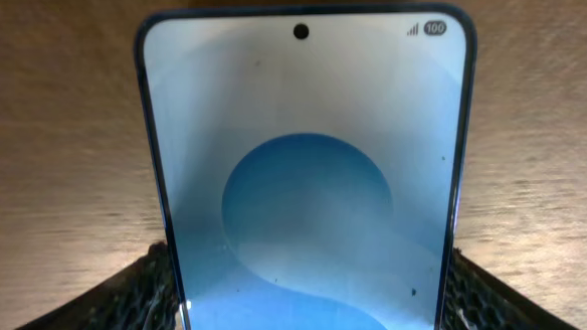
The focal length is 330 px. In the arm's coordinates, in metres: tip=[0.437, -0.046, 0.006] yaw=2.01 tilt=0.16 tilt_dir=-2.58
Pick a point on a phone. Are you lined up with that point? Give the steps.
Phone: at (307, 99)
Where the gripper would land: (313, 267)
Error right in the picture ≈ -0.001 m
Error up in the picture ≈ 0.050 m
Picture right, in the arm's axes = (cos(yaw), sin(yaw)) = (cos(2.01), sin(2.01)) = (-0.425, 0.905)
Picture up, in the arm's axes = (-sin(yaw), cos(yaw)) = (-0.905, -0.425)
Move = error right × picture right + error up × picture up = -0.001 × (-0.425, 0.905) + 0.050 × (-0.905, -0.425) = (-0.045, -0.022) m
Target = tip + move = (0.437, -0.046) + (-0.045, -0.022) = (0.392, -0.068) m
Length of the move = √((-0.045)² + (-0.022)²) = 0.050 m
Lined up (within 0.02 m)? 0.050 ≥ 0.02, so no
